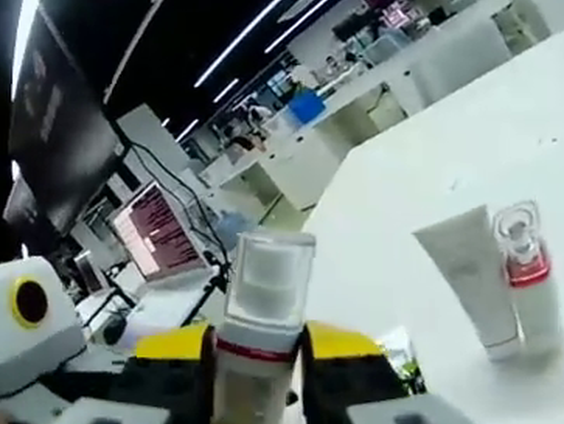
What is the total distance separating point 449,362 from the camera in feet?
0.996

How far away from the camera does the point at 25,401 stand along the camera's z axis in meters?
0.100

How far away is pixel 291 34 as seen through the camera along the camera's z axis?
495.5cm

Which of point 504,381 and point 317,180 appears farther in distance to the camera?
point 317,180

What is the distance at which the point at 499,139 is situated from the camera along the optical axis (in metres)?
0.560

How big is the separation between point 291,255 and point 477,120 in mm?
801

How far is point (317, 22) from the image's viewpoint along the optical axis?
479.1cm

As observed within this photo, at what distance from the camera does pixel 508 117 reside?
0.586 m

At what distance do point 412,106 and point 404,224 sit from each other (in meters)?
1.915

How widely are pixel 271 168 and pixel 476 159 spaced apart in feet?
8.867

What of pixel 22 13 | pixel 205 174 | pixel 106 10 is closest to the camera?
pixel 22 13

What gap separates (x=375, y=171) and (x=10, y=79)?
2.730 metres

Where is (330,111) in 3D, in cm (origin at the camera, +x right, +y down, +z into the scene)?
(42.8, -87.1, 272.5)

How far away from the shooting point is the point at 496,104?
2.193 feet

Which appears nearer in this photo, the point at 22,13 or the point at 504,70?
the point at 504,70

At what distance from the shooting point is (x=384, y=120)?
12.144 feet

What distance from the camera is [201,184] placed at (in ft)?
13.168

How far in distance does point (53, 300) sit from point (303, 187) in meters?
3.032

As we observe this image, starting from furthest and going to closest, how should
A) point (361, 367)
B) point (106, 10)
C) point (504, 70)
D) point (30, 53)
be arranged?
point (106, 10) → point (504, 70) → point (30, 53) → point (361, 367)

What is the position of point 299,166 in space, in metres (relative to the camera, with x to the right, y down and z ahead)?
(0.161, -0.420, 3.032)

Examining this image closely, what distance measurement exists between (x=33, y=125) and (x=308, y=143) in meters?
2.426

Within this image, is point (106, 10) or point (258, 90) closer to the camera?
point (106, 10)

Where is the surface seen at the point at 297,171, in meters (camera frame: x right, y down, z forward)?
(0.148, -0.380, 3.068)
